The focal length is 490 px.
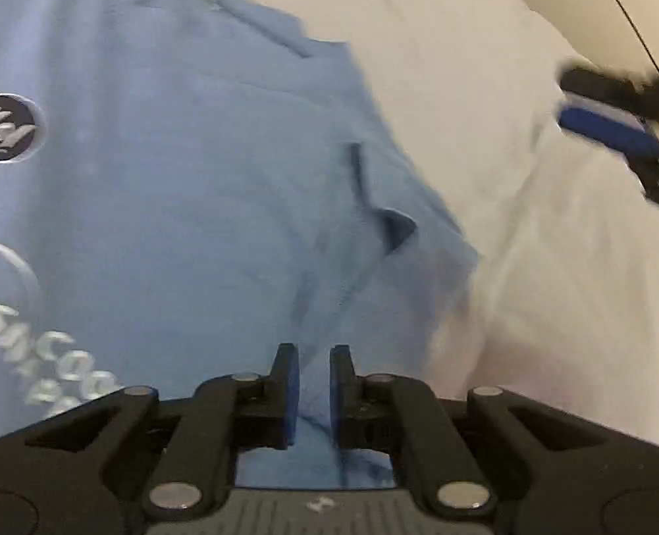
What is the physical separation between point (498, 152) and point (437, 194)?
11.1 centimetres

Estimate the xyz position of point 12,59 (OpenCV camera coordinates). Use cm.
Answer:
(-9.9, -6.3, 11.8)

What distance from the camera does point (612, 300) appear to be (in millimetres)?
325

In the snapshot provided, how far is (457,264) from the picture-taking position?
0.776 feet

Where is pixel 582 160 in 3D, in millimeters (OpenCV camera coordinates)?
(246, -101, 421)

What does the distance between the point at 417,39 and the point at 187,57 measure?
7.69 inches

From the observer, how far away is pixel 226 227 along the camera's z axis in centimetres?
15.8

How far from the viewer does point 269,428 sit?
0.096 metres

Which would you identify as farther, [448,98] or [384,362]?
[448,98]

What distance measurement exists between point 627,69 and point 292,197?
193.2 cm

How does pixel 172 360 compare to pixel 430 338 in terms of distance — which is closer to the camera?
pixel 172 360

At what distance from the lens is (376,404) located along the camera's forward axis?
0.339ft

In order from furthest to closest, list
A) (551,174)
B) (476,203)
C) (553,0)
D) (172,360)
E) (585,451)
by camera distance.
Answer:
(553,0)
(551,174)
(476,203)
(172,360)
(585,451)

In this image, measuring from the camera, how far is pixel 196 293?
0.472ft

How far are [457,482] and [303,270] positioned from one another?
11.7 centimetres

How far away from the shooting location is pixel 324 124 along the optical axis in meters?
0.202

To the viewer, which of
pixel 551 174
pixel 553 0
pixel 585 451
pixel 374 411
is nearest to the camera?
pixel 585 451

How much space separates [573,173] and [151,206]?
1.265 feet

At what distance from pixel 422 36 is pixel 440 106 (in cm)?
6.8

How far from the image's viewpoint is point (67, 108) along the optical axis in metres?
0.128

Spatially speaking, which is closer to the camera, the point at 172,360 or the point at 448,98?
the point at 172,360

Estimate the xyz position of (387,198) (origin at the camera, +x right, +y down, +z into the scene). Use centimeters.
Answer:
(2.6, -3.0, 21.4)

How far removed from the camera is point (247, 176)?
0.170 meters
